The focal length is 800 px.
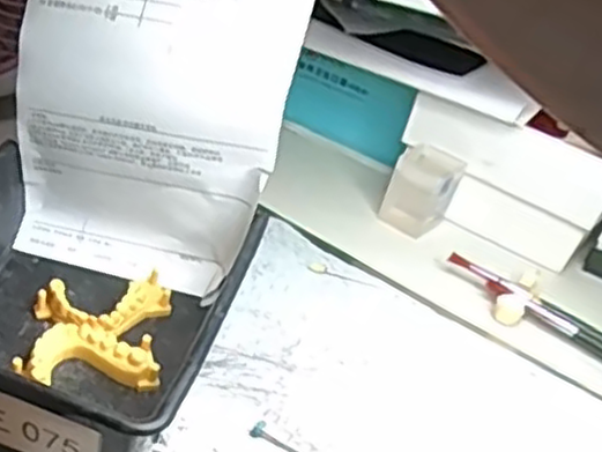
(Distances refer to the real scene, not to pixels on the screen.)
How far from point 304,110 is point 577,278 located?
23.3cm

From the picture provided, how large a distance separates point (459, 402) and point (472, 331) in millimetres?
66

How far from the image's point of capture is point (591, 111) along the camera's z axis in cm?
16.2

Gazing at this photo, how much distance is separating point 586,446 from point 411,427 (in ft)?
0.29

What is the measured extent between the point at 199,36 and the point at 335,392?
0.668 ft

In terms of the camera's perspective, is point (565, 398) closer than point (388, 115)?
Yes

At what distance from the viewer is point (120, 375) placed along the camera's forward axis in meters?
0.41

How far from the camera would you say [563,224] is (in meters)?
0.59

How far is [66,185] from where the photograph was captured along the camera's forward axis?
48.0cm

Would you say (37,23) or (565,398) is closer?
(37,23)

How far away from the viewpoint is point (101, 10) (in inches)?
16.96

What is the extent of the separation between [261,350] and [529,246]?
0.22m

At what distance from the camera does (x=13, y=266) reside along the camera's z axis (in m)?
0.47

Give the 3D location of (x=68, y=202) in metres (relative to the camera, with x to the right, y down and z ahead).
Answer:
(-0.143, -0.016, 0.489)

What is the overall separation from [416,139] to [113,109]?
0.24m

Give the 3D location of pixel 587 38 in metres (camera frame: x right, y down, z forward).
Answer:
(0.045, -0.031, 0.160)

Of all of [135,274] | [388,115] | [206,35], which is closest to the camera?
[206,35]

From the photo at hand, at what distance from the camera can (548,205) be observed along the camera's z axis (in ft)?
1.93

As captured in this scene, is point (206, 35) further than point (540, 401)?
No

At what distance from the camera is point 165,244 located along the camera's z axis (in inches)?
19.38

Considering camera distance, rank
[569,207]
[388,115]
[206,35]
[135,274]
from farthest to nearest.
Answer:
[388,115], [569,207], [135,274], [206,35]

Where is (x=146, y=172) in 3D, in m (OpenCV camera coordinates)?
(-0.088, -0.031, 0.459)

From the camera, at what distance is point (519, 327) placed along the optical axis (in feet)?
1.76
